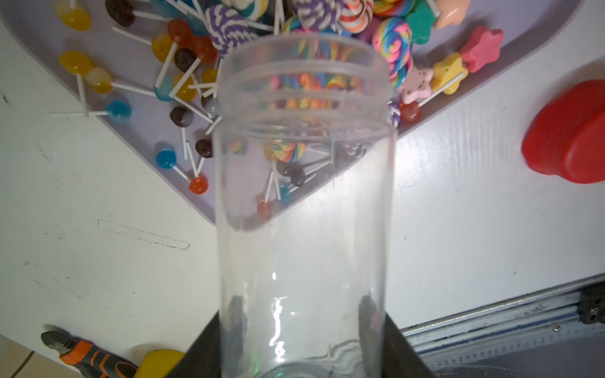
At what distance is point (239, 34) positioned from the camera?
0.126 metres

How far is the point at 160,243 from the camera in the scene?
0.749ft

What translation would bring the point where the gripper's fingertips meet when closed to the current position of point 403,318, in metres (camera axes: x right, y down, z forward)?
(0.142, 0.121, 0.201)

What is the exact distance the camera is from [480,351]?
331mm

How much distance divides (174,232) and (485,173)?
30.9 cm

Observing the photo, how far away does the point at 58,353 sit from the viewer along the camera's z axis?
0.329 metres

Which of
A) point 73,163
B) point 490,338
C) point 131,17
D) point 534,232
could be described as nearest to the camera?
point 131,17

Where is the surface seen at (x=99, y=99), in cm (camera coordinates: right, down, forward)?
(-15.2, -6.2, 15.8)

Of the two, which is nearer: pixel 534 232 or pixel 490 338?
pixel 534 232

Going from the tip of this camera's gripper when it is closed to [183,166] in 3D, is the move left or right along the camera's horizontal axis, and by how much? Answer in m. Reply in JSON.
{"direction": "left", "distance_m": 0.104}

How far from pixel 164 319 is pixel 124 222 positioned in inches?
6.30

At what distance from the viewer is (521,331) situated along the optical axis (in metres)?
0.306

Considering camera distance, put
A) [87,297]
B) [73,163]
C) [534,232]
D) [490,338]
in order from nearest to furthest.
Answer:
[73,163], [534,232], [87,297], [490,338]

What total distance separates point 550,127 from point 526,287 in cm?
21.5

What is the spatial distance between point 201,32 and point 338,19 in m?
0.086

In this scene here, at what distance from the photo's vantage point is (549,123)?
0.164 meters

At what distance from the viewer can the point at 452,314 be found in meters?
0.297

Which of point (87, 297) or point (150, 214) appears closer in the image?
point (150, 214)

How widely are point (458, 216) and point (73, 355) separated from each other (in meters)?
0.526

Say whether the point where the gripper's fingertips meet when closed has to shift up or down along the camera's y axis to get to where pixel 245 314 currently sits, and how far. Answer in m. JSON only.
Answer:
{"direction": "up", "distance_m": 0.024}

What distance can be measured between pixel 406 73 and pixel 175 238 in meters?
0.254

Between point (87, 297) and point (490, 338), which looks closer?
point (87, 297)

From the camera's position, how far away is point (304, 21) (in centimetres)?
12.1

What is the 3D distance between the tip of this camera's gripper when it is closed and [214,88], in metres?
0.143

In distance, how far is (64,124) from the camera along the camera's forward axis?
17.0cm

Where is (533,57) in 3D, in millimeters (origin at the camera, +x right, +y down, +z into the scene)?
(166, -88, 151)

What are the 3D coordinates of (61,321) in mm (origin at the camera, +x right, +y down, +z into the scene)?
(-331, 172, 291)
